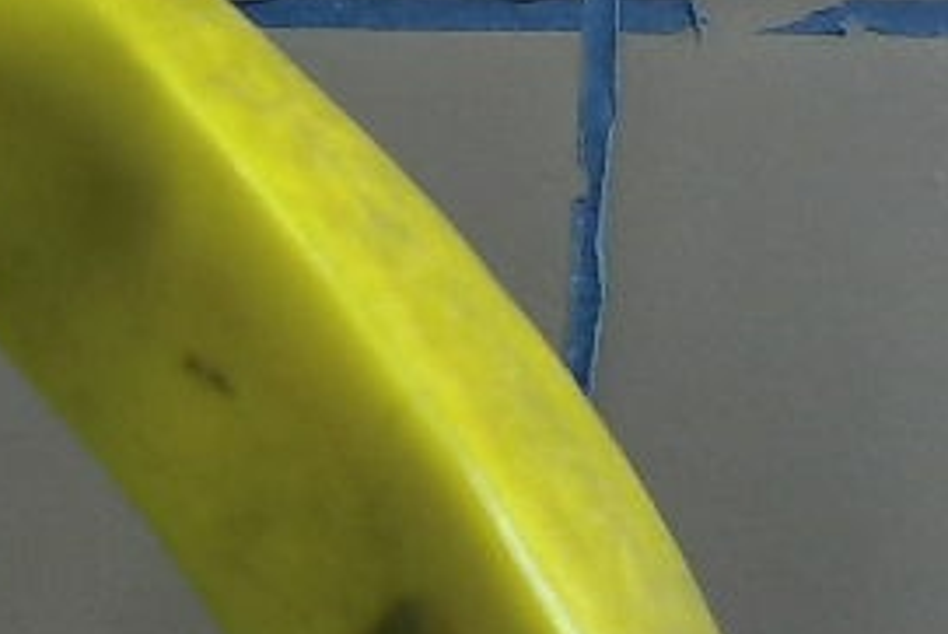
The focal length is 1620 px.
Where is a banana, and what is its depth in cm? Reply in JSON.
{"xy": [453, 597], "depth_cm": 11.2}
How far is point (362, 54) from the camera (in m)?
0.415
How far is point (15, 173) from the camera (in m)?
0.124
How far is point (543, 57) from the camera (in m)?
0.406
